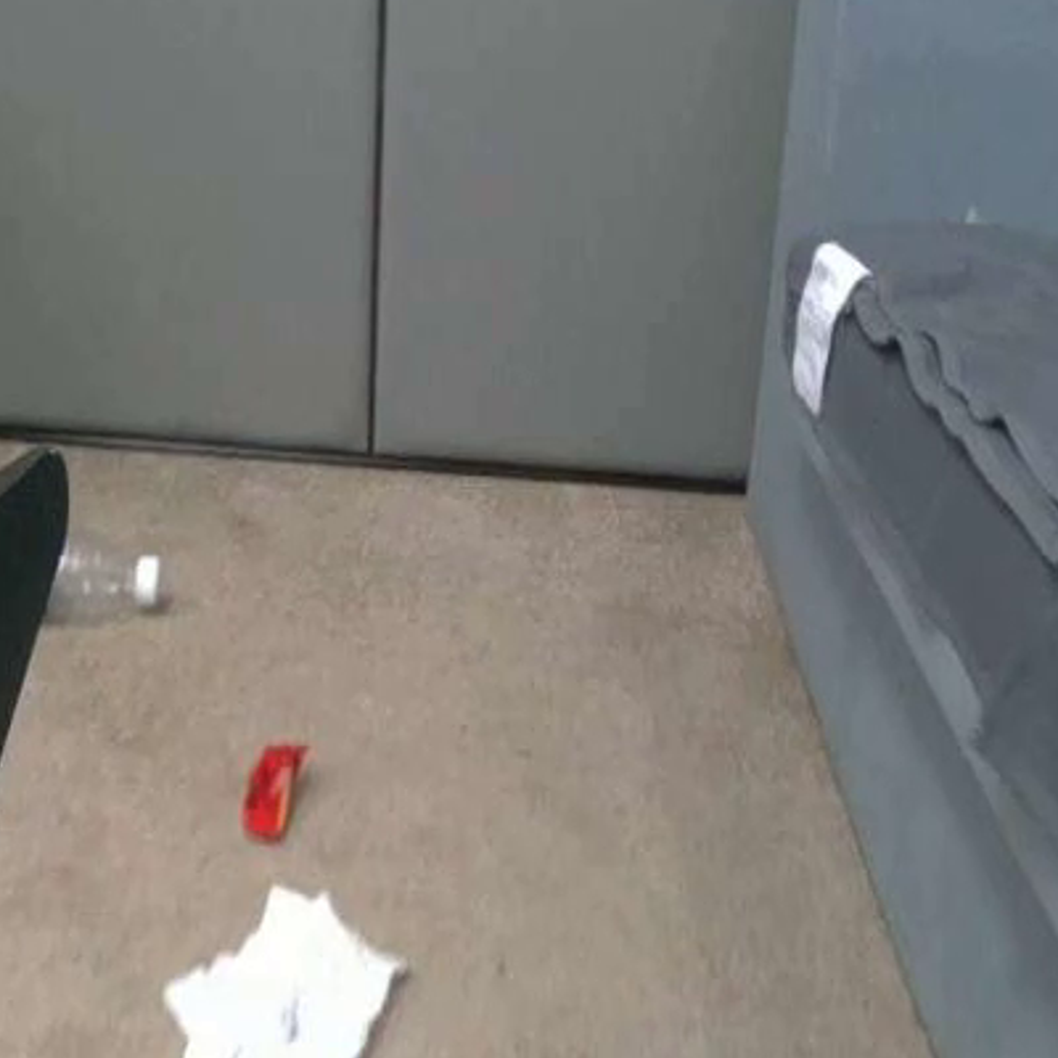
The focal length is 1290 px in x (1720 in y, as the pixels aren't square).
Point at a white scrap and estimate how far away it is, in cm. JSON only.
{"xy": [276, 1014], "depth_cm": 78.0}
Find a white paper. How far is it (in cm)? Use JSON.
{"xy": [831, 273], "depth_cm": 94.4}
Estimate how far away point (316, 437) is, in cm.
139.2
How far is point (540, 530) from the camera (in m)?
1.316
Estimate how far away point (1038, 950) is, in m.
0.650
